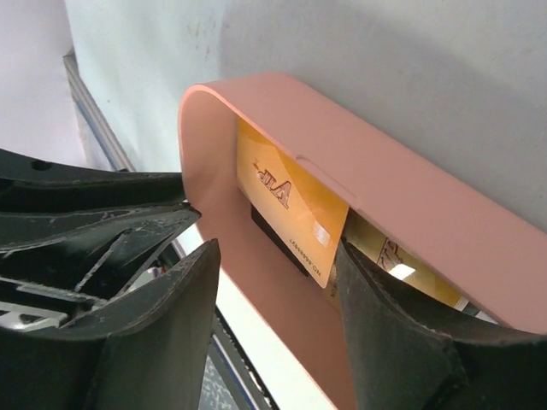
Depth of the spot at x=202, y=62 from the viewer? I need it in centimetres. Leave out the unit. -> 22.3
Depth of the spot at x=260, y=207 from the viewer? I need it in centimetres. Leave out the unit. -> 19.8
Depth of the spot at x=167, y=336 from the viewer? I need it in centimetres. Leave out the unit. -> 7.9
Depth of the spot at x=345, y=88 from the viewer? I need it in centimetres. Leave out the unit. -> 14.1
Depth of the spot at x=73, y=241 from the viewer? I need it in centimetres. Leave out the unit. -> 18.8
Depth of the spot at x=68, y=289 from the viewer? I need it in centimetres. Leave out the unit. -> 19.8
